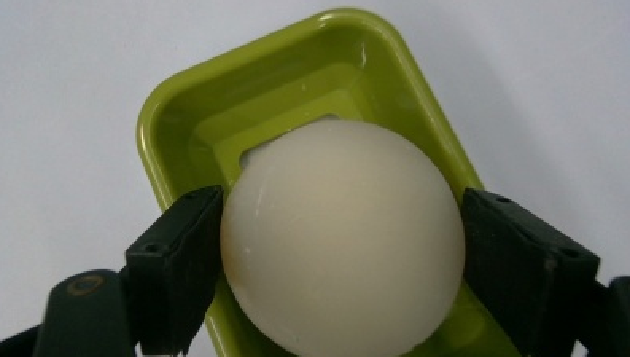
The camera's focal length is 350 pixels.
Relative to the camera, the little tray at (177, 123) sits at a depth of 11.6 centimeters.
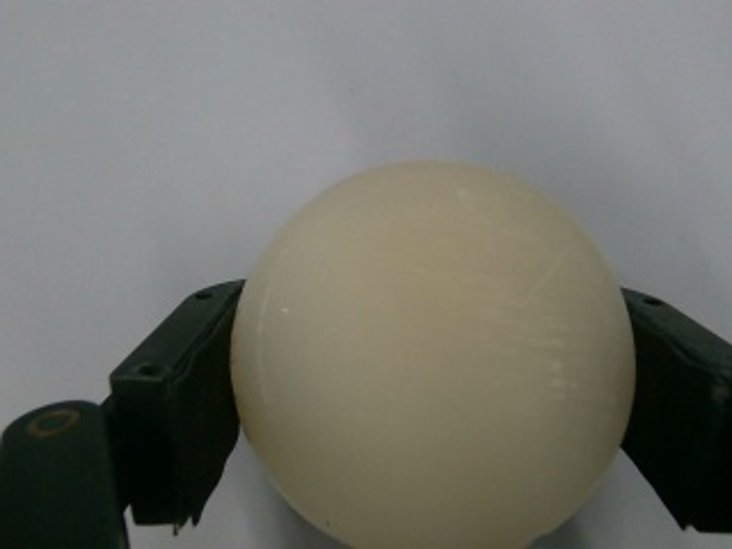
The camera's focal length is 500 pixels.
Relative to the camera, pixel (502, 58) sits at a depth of 12.3 centimeters.
